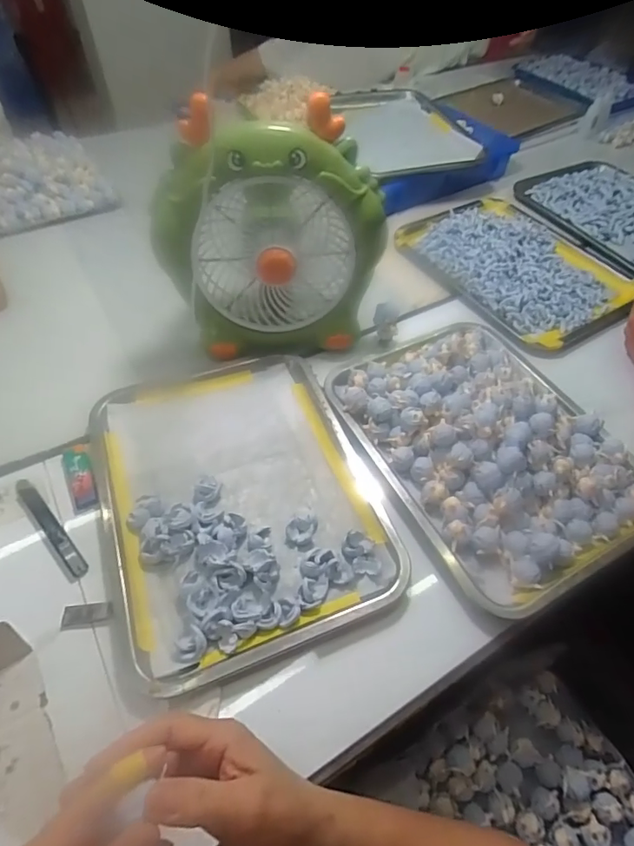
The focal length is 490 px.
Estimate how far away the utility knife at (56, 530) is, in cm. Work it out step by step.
Edge pixels: (18, 480), (81, 578)
True span across the line of sight ≈ 11.6 cm
Span in pixels = √((81 − 18)² + (578 − 480)²) = 117 px
Distance = focal length × true span / span in pixels = 490 × 11.6 / 117 = 48.6 cm
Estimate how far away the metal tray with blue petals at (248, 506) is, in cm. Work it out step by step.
Edge pixels: (136, 385), (255, 666)
True span across the line of sight ≈ 32.7 cm
Span in pixels = √((255 − 136)² + (666 − 385)²) = 305 px
Distance = focal length × true span / span in pixels = 490 × 32.7 / 305 = 52.5 cm
